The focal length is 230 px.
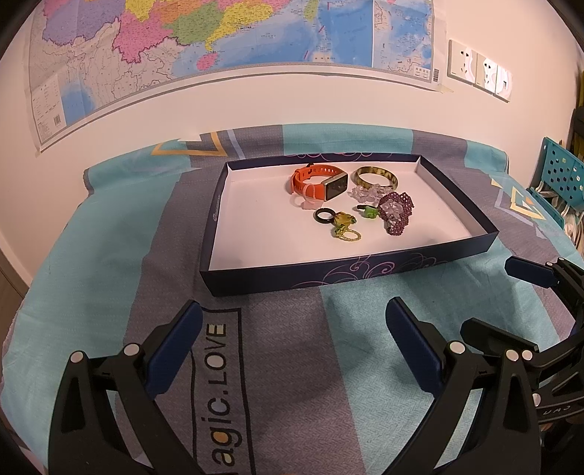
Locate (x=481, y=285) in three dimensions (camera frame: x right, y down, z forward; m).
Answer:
(0.187, 0.048, 0.164)

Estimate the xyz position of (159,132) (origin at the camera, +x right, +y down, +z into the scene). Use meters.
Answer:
(-0.243, -0.191, 0.335)

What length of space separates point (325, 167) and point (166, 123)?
0.966 feet

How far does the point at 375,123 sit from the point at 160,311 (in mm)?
438

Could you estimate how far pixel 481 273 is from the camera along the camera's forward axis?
17.4 centimetres

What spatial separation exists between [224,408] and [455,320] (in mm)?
185

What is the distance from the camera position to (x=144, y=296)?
0.169 m

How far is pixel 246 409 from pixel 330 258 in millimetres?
141

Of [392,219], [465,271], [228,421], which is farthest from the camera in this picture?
[392,219]

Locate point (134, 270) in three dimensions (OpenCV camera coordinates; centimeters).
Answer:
(-16.0, 3.4, 18.9)

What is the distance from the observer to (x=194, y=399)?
0.110 meters

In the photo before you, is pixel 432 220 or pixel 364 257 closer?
pixel 364 257

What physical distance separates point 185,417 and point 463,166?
24.85 inches

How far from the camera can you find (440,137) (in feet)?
1.236

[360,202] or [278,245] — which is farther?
[360,202]

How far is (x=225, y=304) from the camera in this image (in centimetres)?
16.8

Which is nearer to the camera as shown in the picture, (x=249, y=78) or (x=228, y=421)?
(x=228, y=421)

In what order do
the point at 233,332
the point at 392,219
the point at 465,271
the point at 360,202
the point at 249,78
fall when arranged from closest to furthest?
the point at 233,332, the point at 465,271, the point at 392,219, the point at 360,202, the point at 249,78

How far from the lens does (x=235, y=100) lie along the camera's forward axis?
0.324m

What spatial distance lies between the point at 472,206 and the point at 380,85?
26.6 cm

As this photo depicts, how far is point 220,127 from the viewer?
1.151 feet

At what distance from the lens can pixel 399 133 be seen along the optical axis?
370 mm

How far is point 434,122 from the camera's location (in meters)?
0.367
